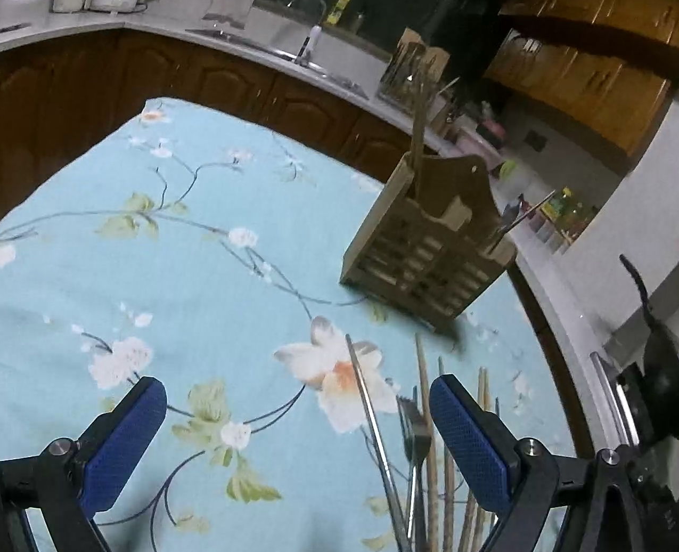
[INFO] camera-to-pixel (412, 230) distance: 0.305 metres
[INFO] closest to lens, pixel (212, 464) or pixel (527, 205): pixel (212, 464)
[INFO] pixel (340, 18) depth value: 1.342 metres
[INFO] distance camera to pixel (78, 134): 0.948 metres
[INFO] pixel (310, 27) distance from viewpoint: 1.343 metres
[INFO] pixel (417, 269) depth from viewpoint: 0.331 metres
